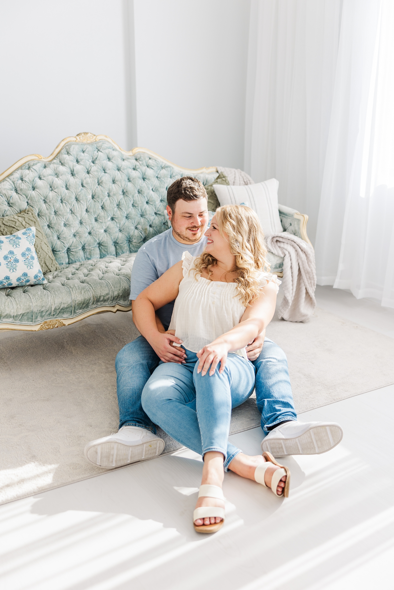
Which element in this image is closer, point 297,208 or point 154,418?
point 154,418

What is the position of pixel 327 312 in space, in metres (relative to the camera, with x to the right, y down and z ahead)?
(0.83, 0.11, 3.15)

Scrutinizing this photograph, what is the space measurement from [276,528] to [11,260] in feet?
5.45

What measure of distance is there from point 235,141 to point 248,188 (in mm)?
1453

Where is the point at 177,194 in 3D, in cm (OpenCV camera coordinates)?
(-8, -43, 210)

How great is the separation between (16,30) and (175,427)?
301 centimetres

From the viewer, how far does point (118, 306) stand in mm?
2492

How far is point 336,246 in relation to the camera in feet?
11.8

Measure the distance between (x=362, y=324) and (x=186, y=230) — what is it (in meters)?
1.38

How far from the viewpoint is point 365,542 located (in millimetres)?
1350

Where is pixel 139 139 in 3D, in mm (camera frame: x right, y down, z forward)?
(-455, -1228, 3887)

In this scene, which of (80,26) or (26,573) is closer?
(26,573)

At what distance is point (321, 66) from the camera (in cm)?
345

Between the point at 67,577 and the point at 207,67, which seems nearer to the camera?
the point at 67,577

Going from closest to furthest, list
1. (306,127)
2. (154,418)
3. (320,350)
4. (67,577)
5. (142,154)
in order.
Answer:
(67,577)
(154,418)
(320,350)
(142,154)
(306,127)

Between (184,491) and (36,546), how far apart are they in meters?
0.45

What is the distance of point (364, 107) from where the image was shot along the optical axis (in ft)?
10.3

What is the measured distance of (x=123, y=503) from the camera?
1.50 m

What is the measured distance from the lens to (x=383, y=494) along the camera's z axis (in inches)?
60.1

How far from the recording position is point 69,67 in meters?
3.52

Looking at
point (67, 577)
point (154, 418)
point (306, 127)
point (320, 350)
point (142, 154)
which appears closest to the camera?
point (67, 577)

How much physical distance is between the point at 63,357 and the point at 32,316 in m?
0.33

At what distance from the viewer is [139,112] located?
383cm
